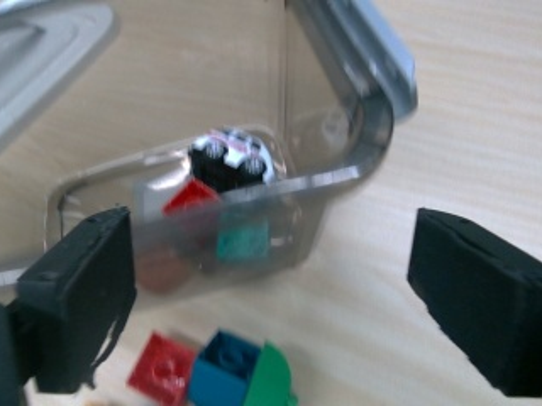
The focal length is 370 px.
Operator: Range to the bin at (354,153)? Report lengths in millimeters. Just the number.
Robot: 129
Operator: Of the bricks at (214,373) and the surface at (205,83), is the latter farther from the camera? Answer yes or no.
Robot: Yes
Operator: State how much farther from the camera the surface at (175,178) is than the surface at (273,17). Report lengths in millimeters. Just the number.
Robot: 65
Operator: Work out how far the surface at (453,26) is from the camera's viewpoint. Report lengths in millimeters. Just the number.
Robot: 345
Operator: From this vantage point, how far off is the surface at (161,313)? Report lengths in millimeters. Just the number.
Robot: 236
